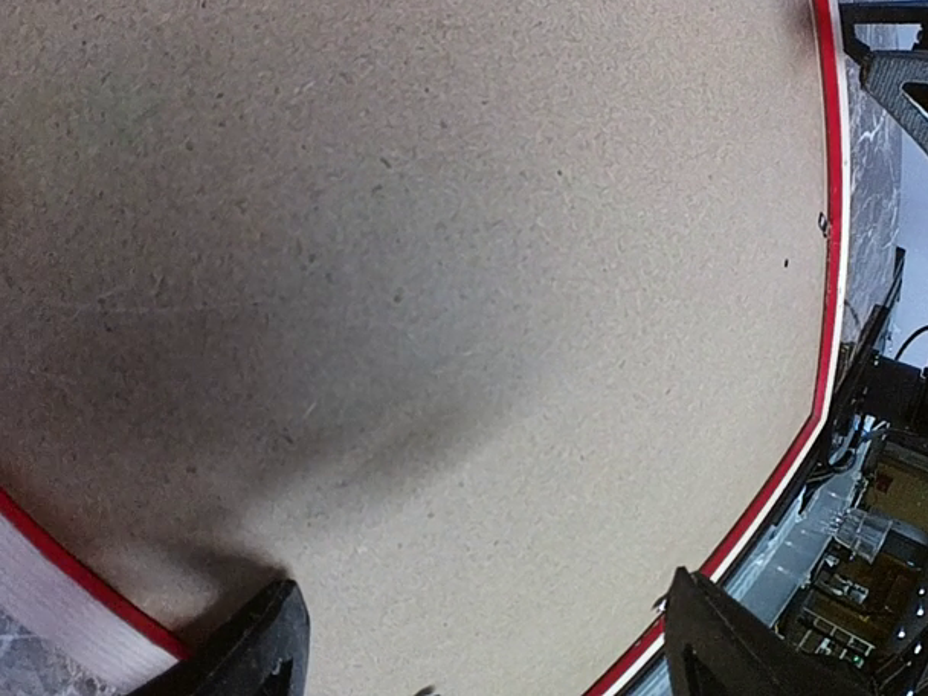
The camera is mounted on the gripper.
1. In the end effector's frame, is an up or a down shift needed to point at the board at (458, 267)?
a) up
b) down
a
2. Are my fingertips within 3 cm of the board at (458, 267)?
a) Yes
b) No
b
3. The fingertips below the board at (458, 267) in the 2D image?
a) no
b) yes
b
